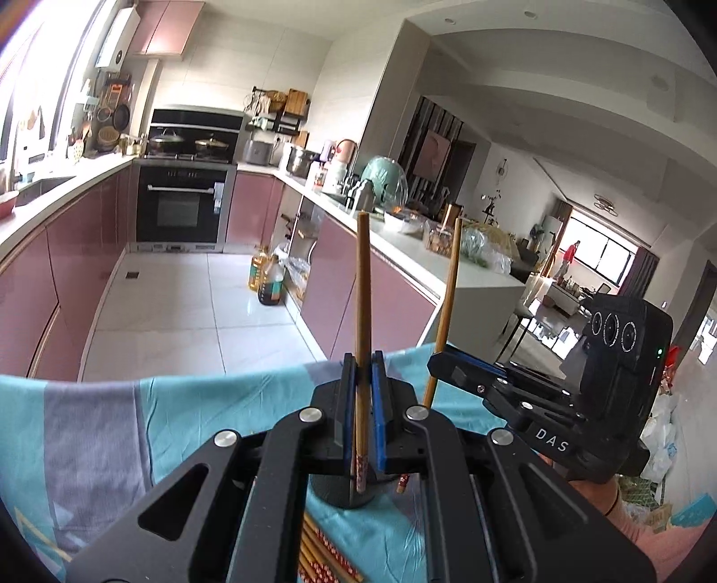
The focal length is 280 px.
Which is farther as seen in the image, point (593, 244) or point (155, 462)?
point (593, 244)

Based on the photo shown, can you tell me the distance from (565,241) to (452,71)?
4.949 m

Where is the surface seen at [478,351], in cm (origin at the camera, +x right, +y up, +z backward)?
(51.2, -26.8, -111.2)

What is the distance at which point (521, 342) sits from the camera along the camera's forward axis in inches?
128.90

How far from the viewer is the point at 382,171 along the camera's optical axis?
1586 mm

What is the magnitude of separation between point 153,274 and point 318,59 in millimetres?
2478

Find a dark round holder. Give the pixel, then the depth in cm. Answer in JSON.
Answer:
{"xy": [345, 491], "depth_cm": 23.8}

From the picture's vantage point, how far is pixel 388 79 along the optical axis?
1.429m

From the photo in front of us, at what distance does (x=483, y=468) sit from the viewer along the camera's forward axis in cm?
6.2

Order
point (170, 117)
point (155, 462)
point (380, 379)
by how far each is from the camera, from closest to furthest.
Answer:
1. point (380, 379)
2. point (155, 462)
3. point (170, 117)

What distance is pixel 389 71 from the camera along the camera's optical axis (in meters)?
1.389

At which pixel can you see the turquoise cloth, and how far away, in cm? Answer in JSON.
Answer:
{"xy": [188, 417], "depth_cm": 27.2}

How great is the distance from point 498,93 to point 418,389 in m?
2.856

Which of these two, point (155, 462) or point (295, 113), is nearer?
point (155, 462)

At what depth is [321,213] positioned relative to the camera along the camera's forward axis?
145.3cm

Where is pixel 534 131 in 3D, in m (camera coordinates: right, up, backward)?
(2.313, 2.121, -2.679)

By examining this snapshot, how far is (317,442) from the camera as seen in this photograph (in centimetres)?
7.2

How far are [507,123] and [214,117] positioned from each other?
3.515 m

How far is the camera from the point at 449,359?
6.59 inches
